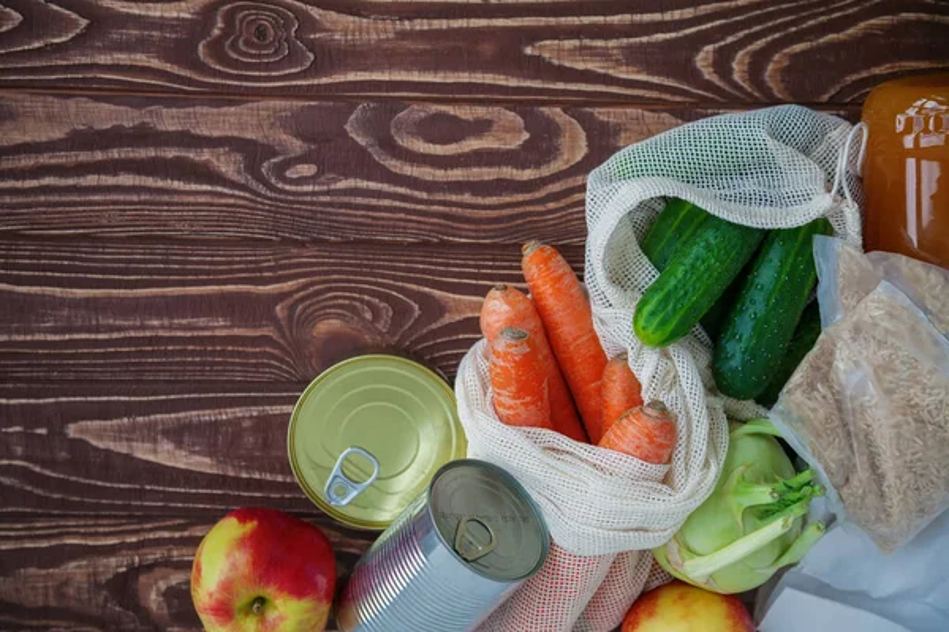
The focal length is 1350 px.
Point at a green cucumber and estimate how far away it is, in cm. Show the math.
Pixel: (766, 312)
Endpoints: (729, 395), (815, 220)
Apparent span = √((815 - 729)² + (395 - 220)²) = 195 px
Physical span ≈ 10.5 cm
Depth = focal length · physical span / apparent span = 1350 · 10.5 / 195 = 72.7 cm
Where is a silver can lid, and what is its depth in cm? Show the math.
Pixel: (487, 520)
Endpoints: (440, 470), (536, 571)
Apparent span = √((536 - 440)² + (571 - 470)²) = 139 px
Physical span ≈ 7.3 cm
Depth = focal length · physical span / apparent span = 1350 · 7.3 / 139 = 70.9 cm
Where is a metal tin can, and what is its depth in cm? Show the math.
Pixel: (372, 438)
Endpoints: (309, 496), (437, 376)
Apparent span = √((437 - 309)² + (496 - 376)²) = 175 px
Physical span ≈ 10.2 cm
Depth = focal length · physical span / apparent span = 1350 · 10.2 / 175 = 78.7 cm
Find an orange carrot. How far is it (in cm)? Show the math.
Pixel: (568, 329)
Endpoints: (538, 242), (601, 436)
Apparent span = √((601 - 538)² + (436 - 242)²) = 204 px
Physical span ≈ 11.5 cm
Depth = focal length · physical span / apparent span = 1350 · 11.5 / 204 = 76.1 cm
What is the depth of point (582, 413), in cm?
77.2
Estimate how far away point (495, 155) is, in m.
0.786
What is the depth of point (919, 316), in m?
0.695
